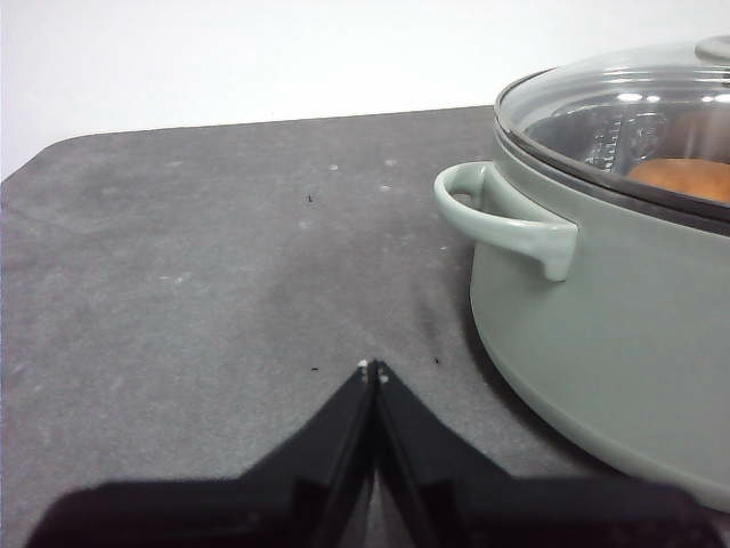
Camera distance of the spot at <457, 144>? No need to be exact. Say it as you would aloud. six hundred ten millimetres
If I drew a straight line from the spot at <548, 19> to the point at <684, 176>, how long would it be? No need to be exact. Say it as you would aloud. five hundred twenty-nine millimetres
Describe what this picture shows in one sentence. A dark gripper reaches over a mottled grey surface, with a pale grey-green pot with a clear lid on the right and something orange-brown visible inside it.
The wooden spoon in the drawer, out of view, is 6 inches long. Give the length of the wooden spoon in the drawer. 6 inches
Distance from camera to the point at <684, 176>: does it exceed 200 millimetres? Yes or no? yes
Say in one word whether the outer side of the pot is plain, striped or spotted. Plain
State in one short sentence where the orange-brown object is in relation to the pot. The orange-brown object is inside the pot, under the clear lid.
